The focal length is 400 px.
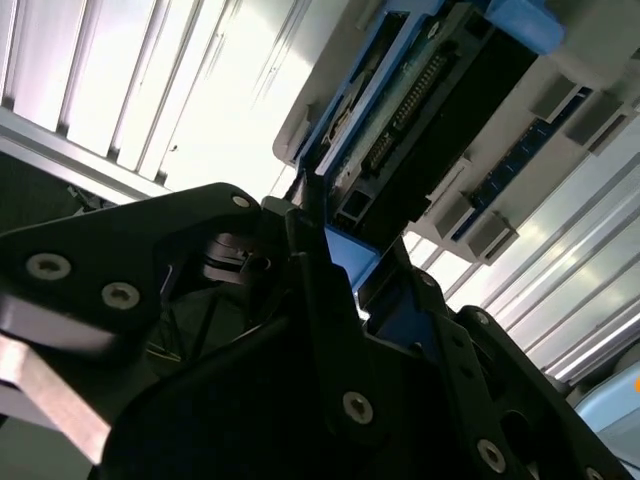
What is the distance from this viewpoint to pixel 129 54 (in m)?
0.28

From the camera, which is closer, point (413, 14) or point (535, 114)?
point (413, 14)

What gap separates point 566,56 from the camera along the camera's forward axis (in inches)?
5.52

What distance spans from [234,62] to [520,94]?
0.668ft

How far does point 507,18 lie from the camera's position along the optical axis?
93mm

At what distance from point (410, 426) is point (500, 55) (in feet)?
0.30

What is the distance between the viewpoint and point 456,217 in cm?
30.9

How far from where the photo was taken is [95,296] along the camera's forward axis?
2.53 inches

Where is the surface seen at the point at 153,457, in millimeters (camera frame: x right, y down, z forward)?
(-22, 29, 53)

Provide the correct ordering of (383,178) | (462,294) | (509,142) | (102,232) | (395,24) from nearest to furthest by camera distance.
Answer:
(102,232)
(383,178)
(395,24)
(509,142)
(462,294)

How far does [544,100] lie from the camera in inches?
10.86

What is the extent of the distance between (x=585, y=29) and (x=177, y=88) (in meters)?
0.25

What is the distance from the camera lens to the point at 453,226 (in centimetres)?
30.9

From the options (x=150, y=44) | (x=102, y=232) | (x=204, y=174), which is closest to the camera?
(x=102, y=232)

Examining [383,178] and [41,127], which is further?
[41,127]

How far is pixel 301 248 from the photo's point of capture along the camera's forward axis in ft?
0.33

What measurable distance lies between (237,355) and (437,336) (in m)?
0.05

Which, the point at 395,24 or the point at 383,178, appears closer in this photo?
the point at 383,178

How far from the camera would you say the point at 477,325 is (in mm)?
114

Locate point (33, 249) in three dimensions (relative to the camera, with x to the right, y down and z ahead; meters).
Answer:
(-0.048, 0.002, 0.067)

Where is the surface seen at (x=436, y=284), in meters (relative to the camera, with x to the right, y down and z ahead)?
(0.037, 0.014, 0.123)

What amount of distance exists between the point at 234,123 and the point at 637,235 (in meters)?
0.36

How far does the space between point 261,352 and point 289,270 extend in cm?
2.5
